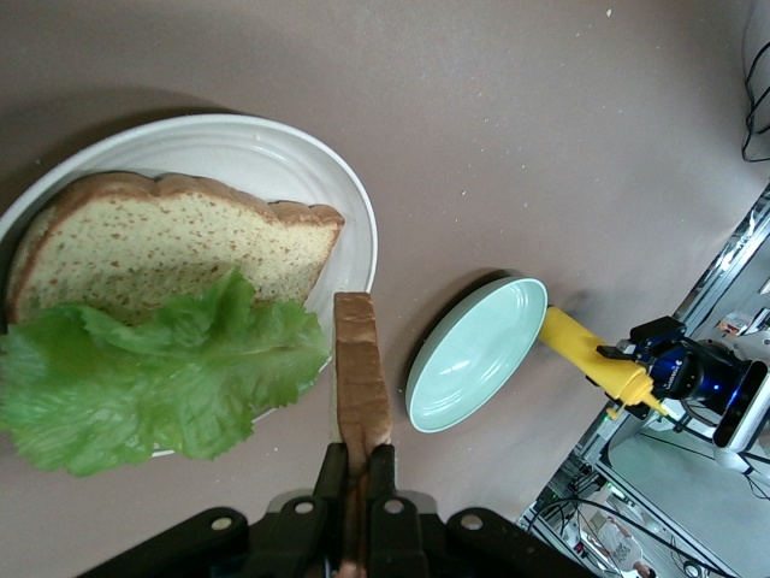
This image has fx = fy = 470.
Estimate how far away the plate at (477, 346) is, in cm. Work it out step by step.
True size ≈ 19.7 cm
Edge pixels: (409, 415), (541, 283)
Size in pixels = sqrt((541 - 409)^2 + (415 - 283)^2) = 187 px
Distance = focal length * true size / size in pixels = 470 * 19.7 / 187 = 49.5 cm
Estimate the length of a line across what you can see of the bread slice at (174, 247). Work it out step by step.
True size ≈ 14.5 cm
Edge pixels: (19, 246), (331, 250)
Size in pixels = sqrt((331 - 19)^2 + (250 - 246)^2) = 312 px
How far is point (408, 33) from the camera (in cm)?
25.6
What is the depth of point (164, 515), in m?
0.34
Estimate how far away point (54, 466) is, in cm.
21.2
